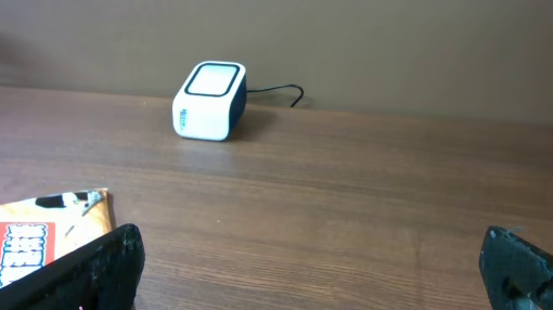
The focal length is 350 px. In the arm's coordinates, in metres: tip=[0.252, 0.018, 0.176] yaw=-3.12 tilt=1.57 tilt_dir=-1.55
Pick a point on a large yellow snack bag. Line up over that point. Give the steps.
Large yellow snack bag: pixel (23, 244)
Going straight down, the gripper lands: below the picture
Gap right in the picture ≈ -0.238 m
Gap up in the picture ≈ 0.145 m
Picture right, in the arm's axes = (cos(yaw), sin(yaw)) = (cos(-3.12), sin(-3.12)) = (-1.000, -0.022)
Picture up, in the arm's axes = (-sin(yaw), cos(yaw)) = (0.022, -1.000)
Move = gap right · picture right + gap up · picture up = -0.238 · (-1.000, -0.022) + 0.145 · (0.022, -1.000) = (0.241, -0.140) m
Target = tip + move = (0.252, 0.018) + (0.241, -0.140) = (0.493, -0.122) m
Distance to move = √(0.241² + (-0.140)²) = 0.279 m
Lined up before the move (within 0.02 m)? 0.279 ≥ 0.02, so no
